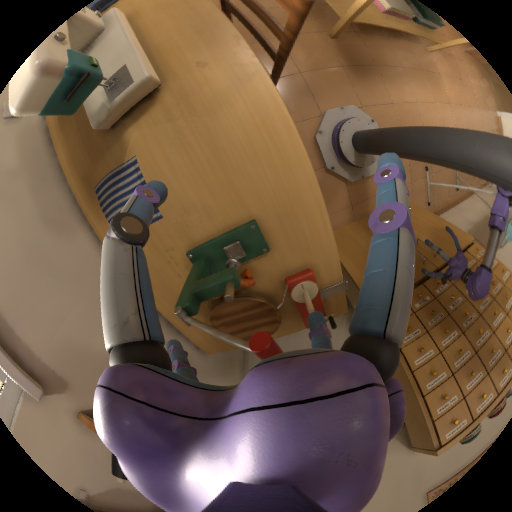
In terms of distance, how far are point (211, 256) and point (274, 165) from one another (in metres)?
0.26

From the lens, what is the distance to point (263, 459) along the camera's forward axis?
1.5cm

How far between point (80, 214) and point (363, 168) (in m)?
1.49

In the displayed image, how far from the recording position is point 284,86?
2.481 feet

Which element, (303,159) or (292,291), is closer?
(303,159)

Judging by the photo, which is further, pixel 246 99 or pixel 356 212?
pixel 356 212

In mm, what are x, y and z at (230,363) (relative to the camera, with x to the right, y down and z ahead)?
(-142, 598, 888)

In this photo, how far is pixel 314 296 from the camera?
19.90 inches

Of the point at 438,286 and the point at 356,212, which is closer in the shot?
the point at 438,286

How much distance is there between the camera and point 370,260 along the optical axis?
0.212 feet

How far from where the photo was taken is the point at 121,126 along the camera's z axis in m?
0.28

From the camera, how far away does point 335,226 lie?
1.25 metres

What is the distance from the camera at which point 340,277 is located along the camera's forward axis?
0.52 metres

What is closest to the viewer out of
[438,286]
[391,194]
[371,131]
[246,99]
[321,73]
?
[391,194]

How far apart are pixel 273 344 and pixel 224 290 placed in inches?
7.35

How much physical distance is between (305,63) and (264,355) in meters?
1.43

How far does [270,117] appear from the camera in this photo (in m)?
0.30

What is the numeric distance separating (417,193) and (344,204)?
0.81 m

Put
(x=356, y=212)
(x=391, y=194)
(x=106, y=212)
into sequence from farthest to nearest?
(x=356, y=212)
(x=106, y=212)
(x=391, y=194)

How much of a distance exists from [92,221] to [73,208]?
89 millimetres

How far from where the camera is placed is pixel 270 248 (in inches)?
18.17

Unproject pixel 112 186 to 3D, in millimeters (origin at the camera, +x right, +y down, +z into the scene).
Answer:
(-376, -182, 350)

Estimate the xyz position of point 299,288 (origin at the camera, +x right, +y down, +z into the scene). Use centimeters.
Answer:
(12.0, 8.9, 48.7)
